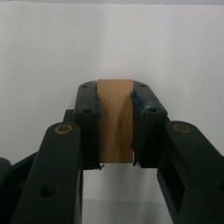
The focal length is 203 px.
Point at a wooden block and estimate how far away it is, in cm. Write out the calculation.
Location: (115, 119)
Edge pixels: (115, 79), (115, 162)
Apparent size = 162 - 79 = 83 px
Actual size ≈ 3.8 cm
Depth = focal length · actual size / apparent size = 203 · 3.8 / 83 = 9.3 cm
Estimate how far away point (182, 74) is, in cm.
10.6
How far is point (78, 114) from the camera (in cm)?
7.0
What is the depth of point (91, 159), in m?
0.075
